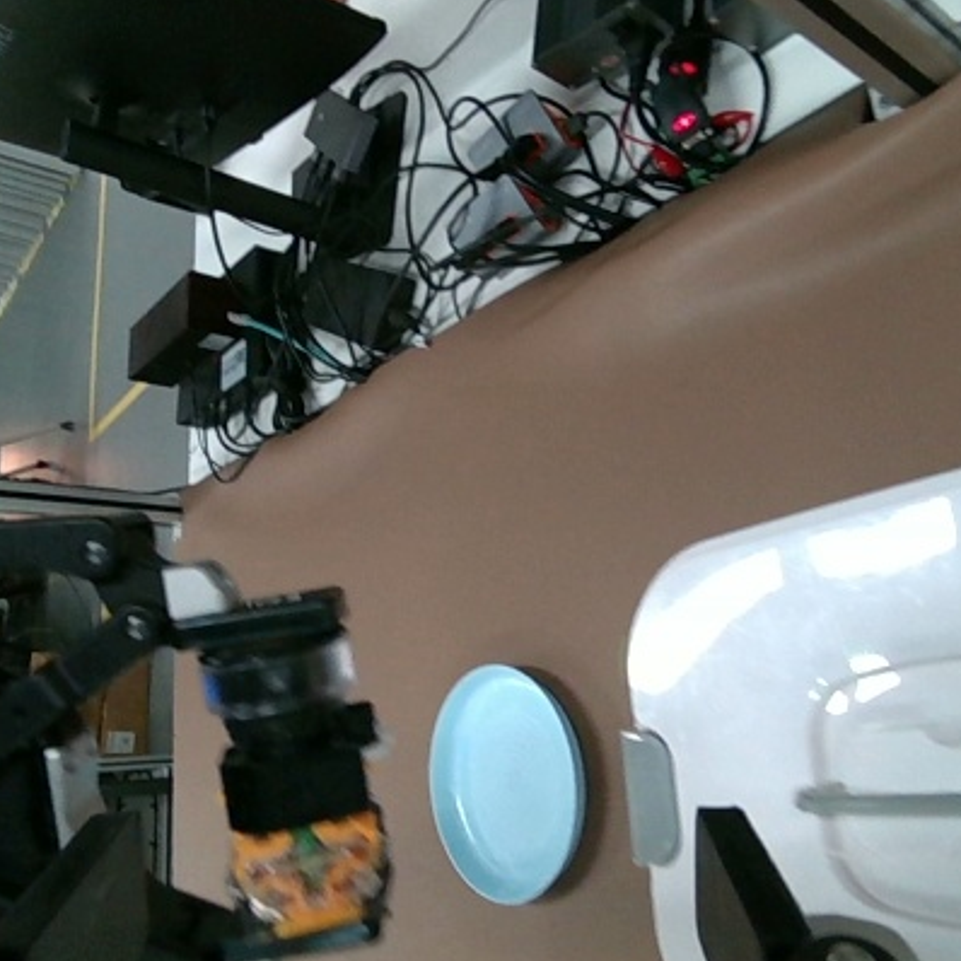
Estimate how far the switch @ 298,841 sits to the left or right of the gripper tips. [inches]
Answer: left: 1.0
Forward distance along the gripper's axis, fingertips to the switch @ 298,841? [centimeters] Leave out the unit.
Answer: 2.2
